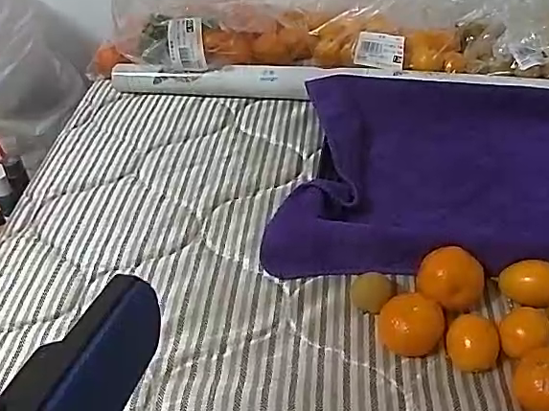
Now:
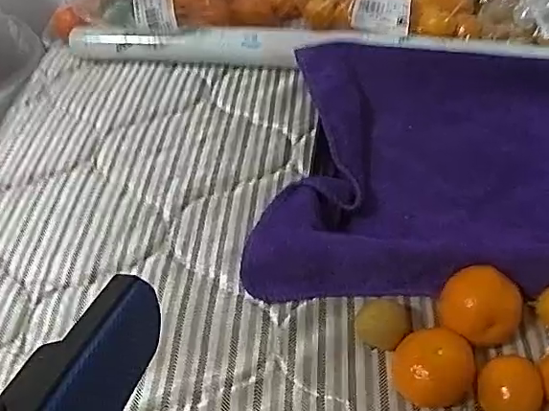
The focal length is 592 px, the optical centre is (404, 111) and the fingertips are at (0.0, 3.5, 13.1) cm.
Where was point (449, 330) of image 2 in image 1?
[425, 295]
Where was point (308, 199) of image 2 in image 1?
[316, 197]
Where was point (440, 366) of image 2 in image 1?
[415, 321]
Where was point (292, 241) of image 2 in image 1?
[302, 228]
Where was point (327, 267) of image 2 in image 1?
[329, 249]
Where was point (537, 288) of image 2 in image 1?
[499, 267]
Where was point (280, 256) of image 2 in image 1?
[292, 241]
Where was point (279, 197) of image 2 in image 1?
[291, 196]
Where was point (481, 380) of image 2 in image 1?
[449, 335]
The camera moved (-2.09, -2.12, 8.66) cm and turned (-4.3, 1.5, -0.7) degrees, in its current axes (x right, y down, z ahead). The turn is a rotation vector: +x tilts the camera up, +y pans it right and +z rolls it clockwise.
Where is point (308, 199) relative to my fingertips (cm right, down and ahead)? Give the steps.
Match in image 1: (316, 197)
Lens distortion: small
Corrected for the turn = (316, 197) rotated by (4.3, -1.5, 0.7) degrees = (300, 151)
Parallax in y = 151 - 199 = -48 px
Pixels from centre = 151 - 111 = 40 px
Depth = (focal length * move down - pixels from centre * move ahead) / parallax = (592 * (-2.12) - 40 * 8.66) / (-48) = (-1255.04 - 346.4) / (-48) = -1601.44 / (-48) = 33.4 cm
Right of the camera = (x - centre x) * depth / focal length = (308 - 404) * 33.4 / 592 = -5.4 cm
Down from the camera = (y - centre y) * depth / focal length = (199 - 111) * 33.4 / 592 = 5.0 cm
Offset = (right, down, depth) - fingertips = (-5.4, 5.0, 33.4) - (0.0, 3.5, 13.1) = (-5.4, 1.5, 20.3) cm
Between the fingers? no
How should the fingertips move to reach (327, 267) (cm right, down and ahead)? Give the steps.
Match in image 1: (329, 249)
Lens distortion: small
Corrected for the turn = (329, 249) rotated by (4.3, -1.5, 0.7) degrees = (313, 202)
Parallax in y = 202 - 267 = -65 px
Pixels from centre = 202 - 111 = 91 px
Depth = (focal length * move down - pixels from centre * move ahead) / parallax = (592 * (-2.12) - 91 * 8.66) / (-65) = (-1255.04 - 788.06) / (-65) = -2043.1 / (-65) = 31.4 cm
Right of the camera ~ -4.3 cm
Down from the camera ~ 8.6 cm
Offset = (right, down, depth) - fingertips = (-4.3, 8.6, 31.4) - (0.0, 3.5, 13.1) = (-4.3, 5.1, 18.3) cm
Between the fingers? no
